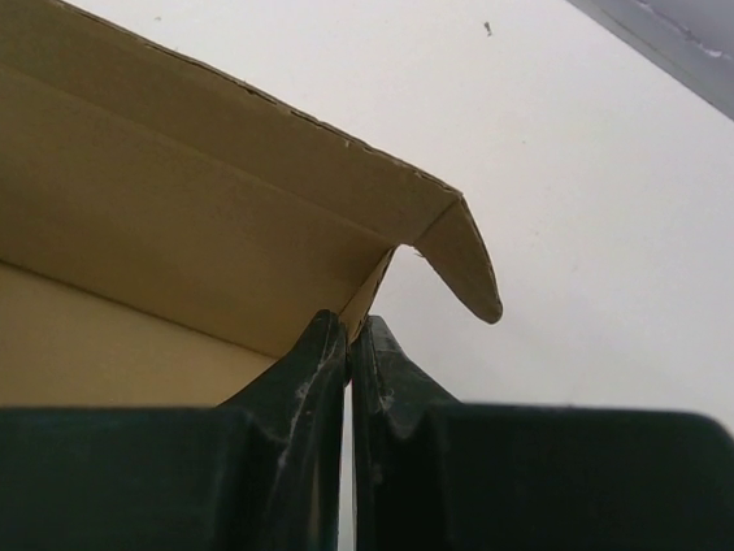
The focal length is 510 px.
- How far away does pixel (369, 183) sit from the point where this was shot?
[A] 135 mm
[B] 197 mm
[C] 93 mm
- A
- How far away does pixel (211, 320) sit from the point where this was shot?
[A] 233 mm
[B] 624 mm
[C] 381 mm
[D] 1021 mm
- A
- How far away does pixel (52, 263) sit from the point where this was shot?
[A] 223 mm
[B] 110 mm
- A
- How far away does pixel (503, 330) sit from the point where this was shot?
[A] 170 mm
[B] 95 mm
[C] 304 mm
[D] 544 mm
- C
